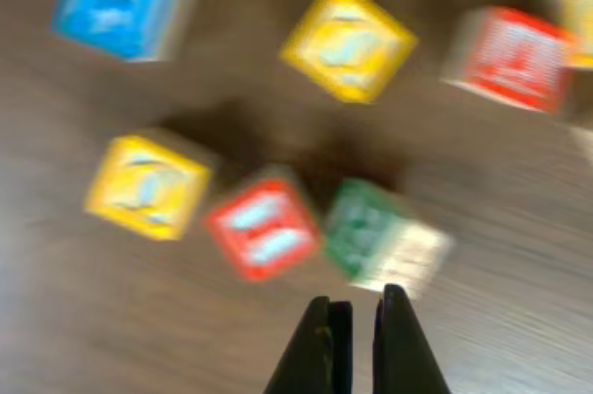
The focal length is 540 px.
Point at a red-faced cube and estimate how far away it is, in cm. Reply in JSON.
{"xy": [264, 225], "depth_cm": 19.4}
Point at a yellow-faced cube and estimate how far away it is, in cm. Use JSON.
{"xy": [348, 48], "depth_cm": 18.8}
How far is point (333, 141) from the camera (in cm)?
22.2
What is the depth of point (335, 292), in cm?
23.1
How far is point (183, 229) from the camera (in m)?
0.223
